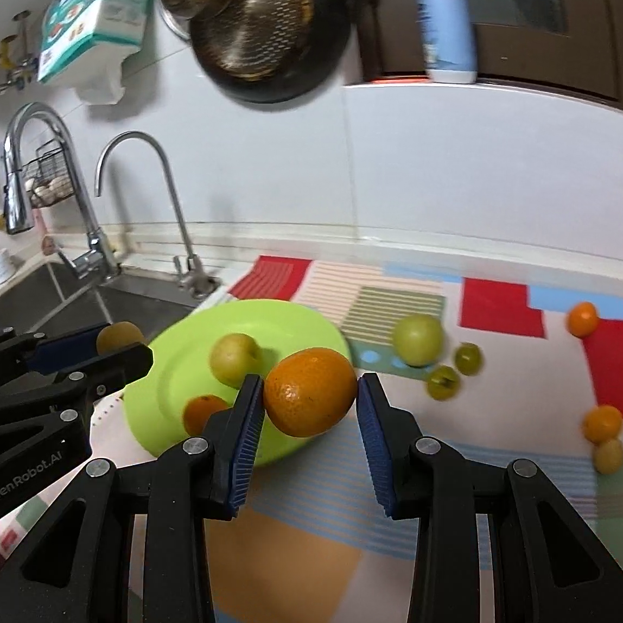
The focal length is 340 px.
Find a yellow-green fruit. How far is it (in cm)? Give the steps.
Pixel: (418, 334)
Edges: (417, 313), (417, 367)
Span in the image = 367 - 313 = 54 px
Physical span ≈ 4.8 cm
Distance = focal length · physical span / span in the image = 340 · 4.8 / 54 = 30.2 cm
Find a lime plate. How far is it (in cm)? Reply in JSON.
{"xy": [283, 329], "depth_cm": 35.8}
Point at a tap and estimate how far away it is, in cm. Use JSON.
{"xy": [192, 275], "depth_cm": 47.1}
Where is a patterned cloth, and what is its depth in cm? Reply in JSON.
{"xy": [310, 542], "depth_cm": 17.6}
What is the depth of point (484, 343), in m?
0.312
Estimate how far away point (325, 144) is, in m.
0.398
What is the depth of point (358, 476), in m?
0.217
